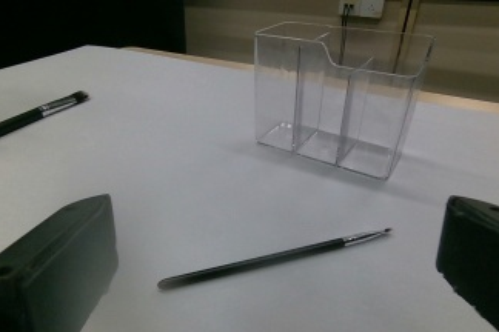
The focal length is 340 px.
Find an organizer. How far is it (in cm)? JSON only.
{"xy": [341, 74], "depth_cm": 24.3}
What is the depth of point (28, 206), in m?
0.255
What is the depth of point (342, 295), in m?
0.183
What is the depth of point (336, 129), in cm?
26.8
